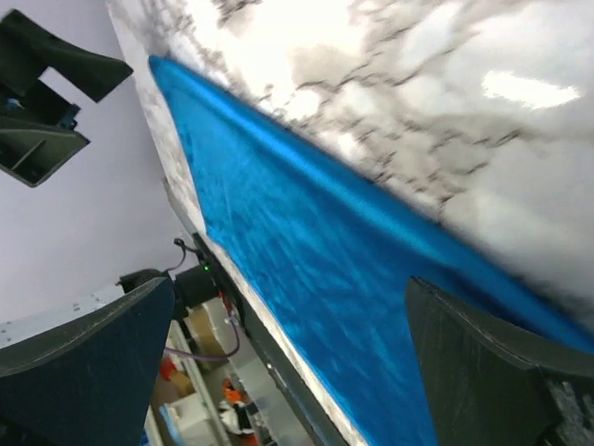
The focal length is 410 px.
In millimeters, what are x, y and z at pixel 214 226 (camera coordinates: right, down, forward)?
(-107, 5, 532)

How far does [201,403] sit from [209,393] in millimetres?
111

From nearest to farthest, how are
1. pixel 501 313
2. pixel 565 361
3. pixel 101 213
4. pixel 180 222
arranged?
pixel 565 361, pixel 501 313, pixel 101 213, pixel 180 222

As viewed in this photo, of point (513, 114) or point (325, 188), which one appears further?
point (325, 188)

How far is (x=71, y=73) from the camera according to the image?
0.400 m

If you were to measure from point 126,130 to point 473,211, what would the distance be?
769 millimetres

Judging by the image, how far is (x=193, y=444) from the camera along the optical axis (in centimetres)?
221.2

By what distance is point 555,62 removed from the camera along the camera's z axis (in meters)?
0.093

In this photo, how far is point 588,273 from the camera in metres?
0.105

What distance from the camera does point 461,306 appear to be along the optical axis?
108 millimetres

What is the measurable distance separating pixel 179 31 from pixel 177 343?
2676 millimetres

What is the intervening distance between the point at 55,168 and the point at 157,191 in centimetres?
52.4

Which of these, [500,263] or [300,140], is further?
[300,140]

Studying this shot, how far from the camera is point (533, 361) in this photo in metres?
0.072

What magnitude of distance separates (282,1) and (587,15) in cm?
13.3

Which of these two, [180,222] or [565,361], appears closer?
[565,361]

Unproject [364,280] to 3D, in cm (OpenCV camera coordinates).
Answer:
(3.6, 3.1, 21.9)

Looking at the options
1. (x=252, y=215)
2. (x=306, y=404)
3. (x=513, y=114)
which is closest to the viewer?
(x=513, y=114)

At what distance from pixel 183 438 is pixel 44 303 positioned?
166.5cm

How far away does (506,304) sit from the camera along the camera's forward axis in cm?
12.5

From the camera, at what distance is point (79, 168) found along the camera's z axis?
0.771m

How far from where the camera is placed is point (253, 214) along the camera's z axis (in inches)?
14.06

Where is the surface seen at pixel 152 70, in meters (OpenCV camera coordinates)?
(-0.153, -0.162, 0.439)
